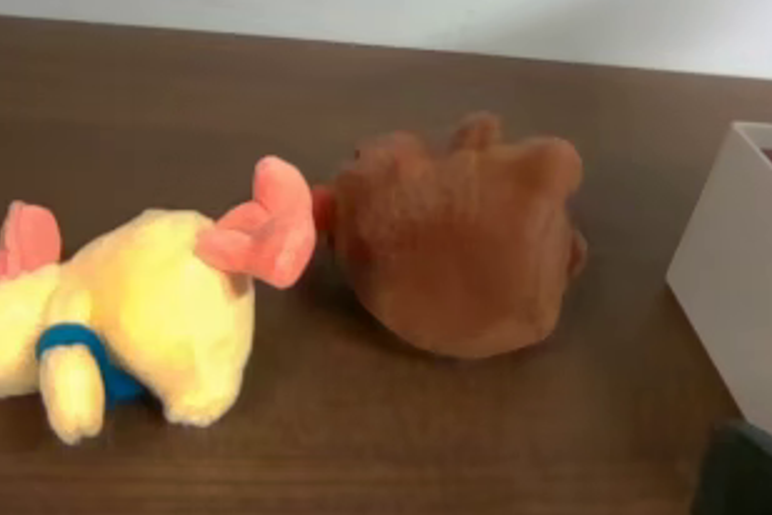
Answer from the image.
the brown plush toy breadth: 9.7 centimetres
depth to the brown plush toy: 32.6 centimetres
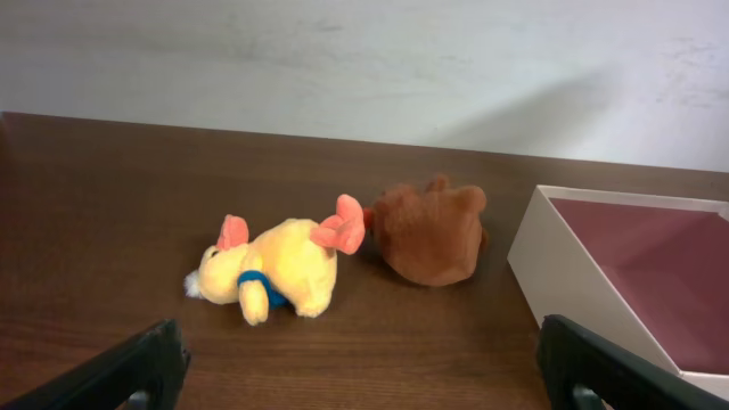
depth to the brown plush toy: 32.5 centimetres
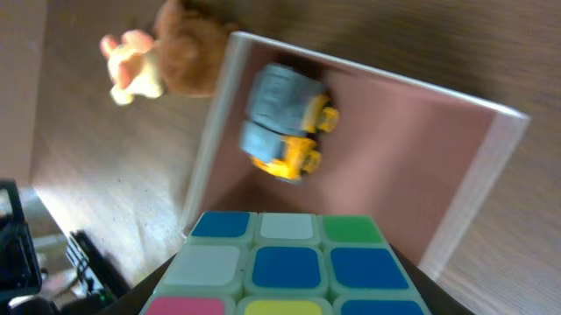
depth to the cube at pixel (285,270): 7.3 centimetres
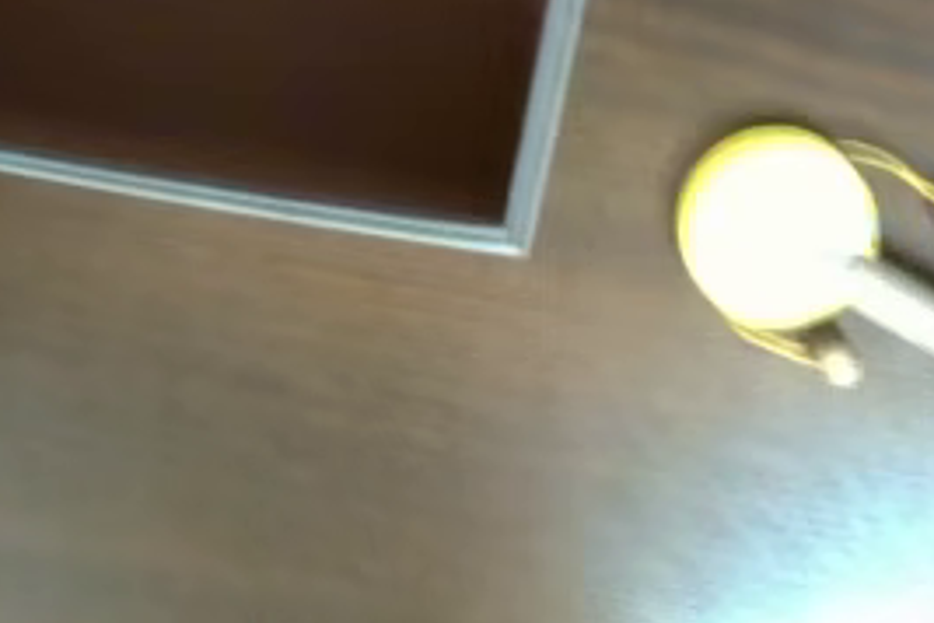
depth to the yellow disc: 31.6 centimetres
